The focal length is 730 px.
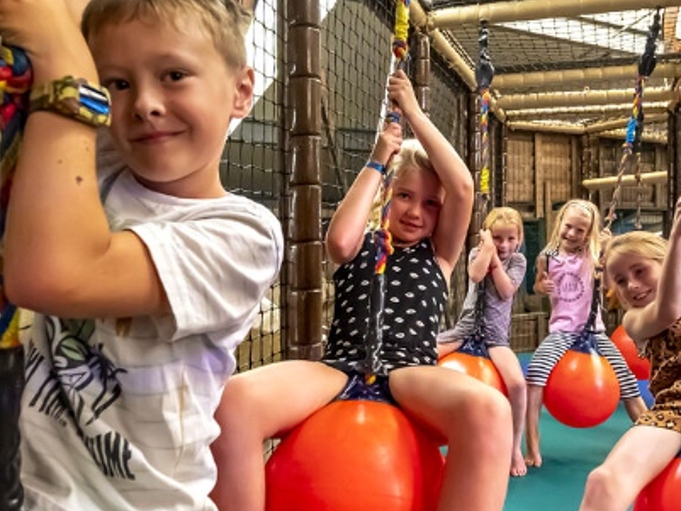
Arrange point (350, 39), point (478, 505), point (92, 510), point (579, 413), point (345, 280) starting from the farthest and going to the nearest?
point (350, 39)
point (579, 413)
point (345, 280)
point (478, 505)
point (92, 510)

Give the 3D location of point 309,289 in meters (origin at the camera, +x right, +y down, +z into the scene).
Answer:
(-0.07, 0.09, 1.79)

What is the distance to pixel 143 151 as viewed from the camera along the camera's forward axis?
0.79m

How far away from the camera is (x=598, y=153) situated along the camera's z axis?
730 cm

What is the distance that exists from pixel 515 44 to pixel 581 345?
76.9 inches

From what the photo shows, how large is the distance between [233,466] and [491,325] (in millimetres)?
2428

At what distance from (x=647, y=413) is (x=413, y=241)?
0.67 m

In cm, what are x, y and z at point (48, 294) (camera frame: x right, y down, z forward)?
(-24, 3, 61)

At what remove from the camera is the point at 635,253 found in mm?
2034

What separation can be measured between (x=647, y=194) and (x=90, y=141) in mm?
7390

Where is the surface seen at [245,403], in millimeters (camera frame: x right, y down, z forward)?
(-142, 224, 1084)

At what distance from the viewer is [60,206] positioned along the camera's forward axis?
617 millimetres

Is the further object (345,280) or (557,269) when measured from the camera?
(557,269)

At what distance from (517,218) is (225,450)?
2.81 m

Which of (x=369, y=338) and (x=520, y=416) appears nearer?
(x=369, y=338)

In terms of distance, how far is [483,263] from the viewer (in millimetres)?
3218

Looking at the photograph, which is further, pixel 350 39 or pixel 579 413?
pixel 350 39

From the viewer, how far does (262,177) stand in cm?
294

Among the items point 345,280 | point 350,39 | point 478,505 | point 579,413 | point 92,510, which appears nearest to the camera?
point 92,510

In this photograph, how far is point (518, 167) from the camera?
23.1 ft

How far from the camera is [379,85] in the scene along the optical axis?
12.9 feet

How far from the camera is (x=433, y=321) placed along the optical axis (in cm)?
151

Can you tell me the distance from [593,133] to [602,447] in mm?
4296
